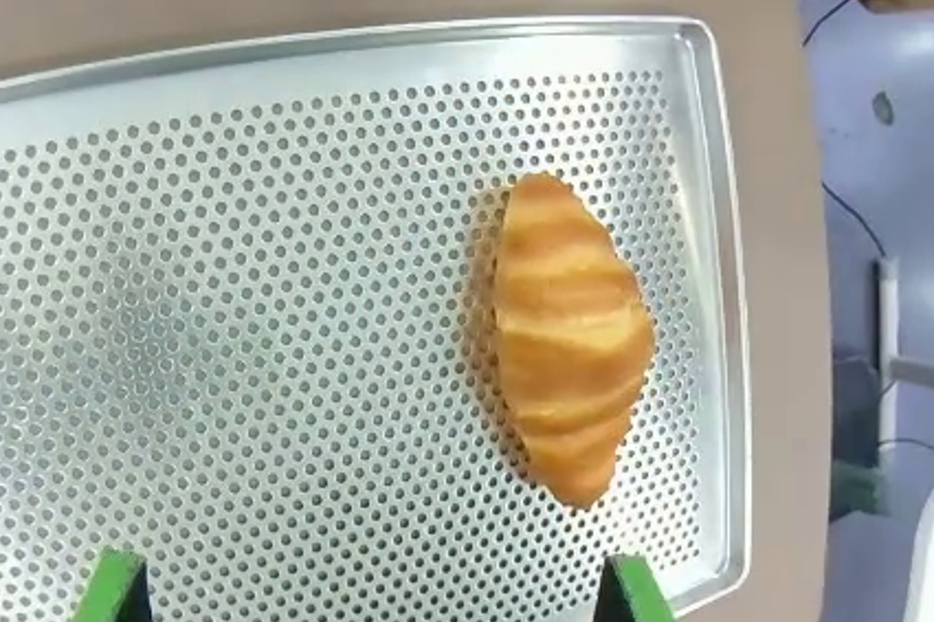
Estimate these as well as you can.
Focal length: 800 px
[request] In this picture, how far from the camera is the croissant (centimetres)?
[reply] Roughly 30.3 centimeters from the viewpoint.
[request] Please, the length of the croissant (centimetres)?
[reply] Approximately 13.8 centimeters.
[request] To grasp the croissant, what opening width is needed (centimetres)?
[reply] My estimate is 6.6 centimeters.
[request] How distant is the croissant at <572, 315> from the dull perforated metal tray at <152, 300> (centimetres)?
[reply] 16.3 centimeters or so.
